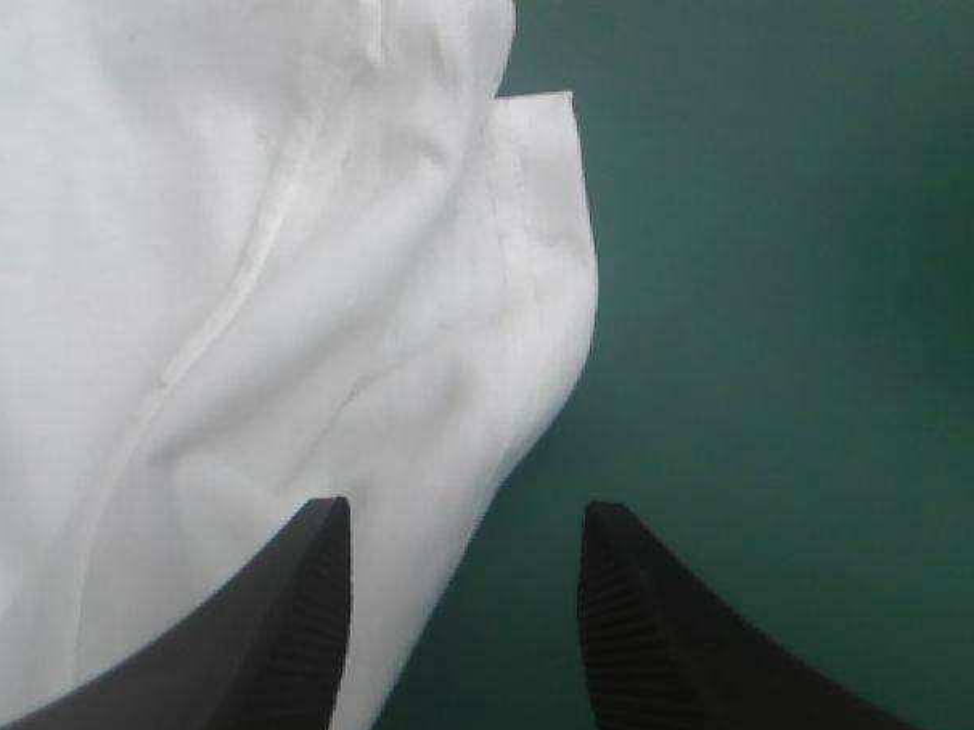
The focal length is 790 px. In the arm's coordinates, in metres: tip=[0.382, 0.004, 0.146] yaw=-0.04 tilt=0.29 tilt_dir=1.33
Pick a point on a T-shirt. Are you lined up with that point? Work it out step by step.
T-shirt: pixel (185, 243)
Spot straight below the gripper: (447, 472)
Gap right in the image ~ -0.060 m
Gap up in the image ~ 0.050 m
Image right, in the arm's axes = (cos(yaw), sin(yaw)) = (cos(-0.04), sin(-0.04)) = (0.999, -0.040)
Image up, in the arm's axes = (-sin(yaw), cos(yaw)) = (0.040, 0.999)
Move = gap right * image right + gap up * image up = -0.060 * (0.999, -0.040) + 0.050 * (0.040, 0.999) = (-0.058, 0.052) m
Target = tip + move = (0.382, 0.004) + (-0.058, 0.052) = (0.324, 0.056) m
Length of the move = sqrt((-0.058)**2 + 0.052**2) = 0.078 m
Lined up (within 0.02 m)? 0.078 >= 0.02, so no
